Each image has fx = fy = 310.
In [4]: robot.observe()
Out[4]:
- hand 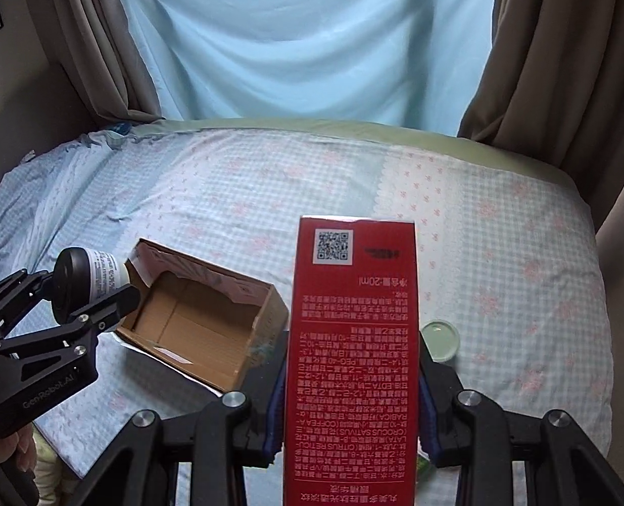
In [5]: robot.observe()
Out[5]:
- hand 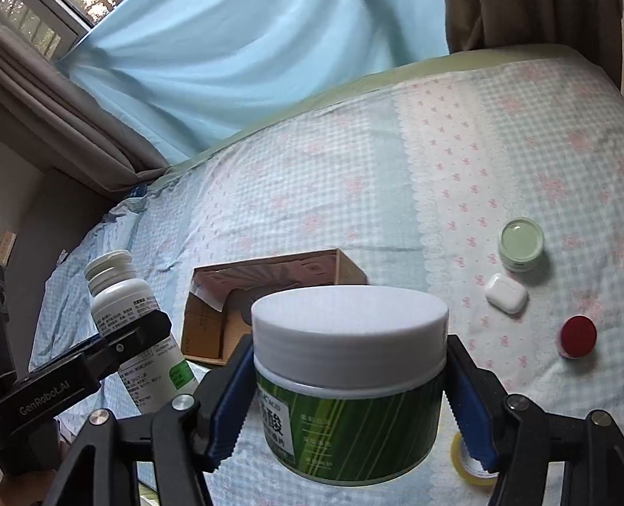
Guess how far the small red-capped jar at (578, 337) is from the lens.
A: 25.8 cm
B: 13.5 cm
A: 25.8 cm

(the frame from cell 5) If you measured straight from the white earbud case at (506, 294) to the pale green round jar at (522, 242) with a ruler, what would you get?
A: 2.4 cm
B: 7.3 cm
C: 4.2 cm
B: 7.3 cm

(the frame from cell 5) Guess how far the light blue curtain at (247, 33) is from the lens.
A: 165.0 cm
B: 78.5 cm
B: 78.5 cm

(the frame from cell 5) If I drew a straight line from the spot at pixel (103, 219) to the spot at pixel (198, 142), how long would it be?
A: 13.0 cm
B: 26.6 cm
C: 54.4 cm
C: 54.4 cm

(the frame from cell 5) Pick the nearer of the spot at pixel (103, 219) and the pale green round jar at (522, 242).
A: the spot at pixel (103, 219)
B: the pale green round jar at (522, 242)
B: the pale green round jar at (522, 242)

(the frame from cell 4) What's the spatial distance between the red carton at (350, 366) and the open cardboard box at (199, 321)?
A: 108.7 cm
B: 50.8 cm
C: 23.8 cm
B: 50.8 cm

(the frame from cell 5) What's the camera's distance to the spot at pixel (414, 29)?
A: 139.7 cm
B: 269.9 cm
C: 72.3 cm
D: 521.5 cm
C: 72.3 cm

